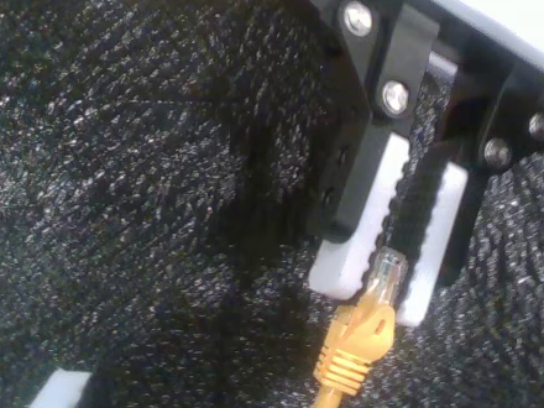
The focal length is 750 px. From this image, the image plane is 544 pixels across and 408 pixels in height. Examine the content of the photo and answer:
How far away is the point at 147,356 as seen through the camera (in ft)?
1.491

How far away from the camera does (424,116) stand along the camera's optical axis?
0.500 meters

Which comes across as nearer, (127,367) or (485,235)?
(127,367)

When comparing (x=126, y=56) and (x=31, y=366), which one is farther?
(x=126, y=56)

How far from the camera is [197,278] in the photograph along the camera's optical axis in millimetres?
467

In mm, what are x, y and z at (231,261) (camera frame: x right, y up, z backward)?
(-25, -36, -471)

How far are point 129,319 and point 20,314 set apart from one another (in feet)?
0.202

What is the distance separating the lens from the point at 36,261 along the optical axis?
462 millimetres

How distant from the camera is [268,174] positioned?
484 millimetres

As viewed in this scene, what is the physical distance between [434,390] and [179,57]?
0.876 ft

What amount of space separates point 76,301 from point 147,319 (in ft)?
0.141

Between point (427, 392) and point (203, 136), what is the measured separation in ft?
0.703

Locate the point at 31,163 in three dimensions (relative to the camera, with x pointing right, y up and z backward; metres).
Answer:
(-0.146, 0.025, -0.474)

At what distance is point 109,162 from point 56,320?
0.100 m

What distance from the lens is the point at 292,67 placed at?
19.61 inches

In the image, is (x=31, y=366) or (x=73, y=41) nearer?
(x=31, y=366)

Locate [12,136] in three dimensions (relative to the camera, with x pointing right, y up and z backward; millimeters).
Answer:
(-157, 41, -476)

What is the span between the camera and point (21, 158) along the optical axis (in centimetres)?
47.4

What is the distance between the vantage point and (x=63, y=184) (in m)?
0.473

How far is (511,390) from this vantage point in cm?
47.2

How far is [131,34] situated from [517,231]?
11.15 inches
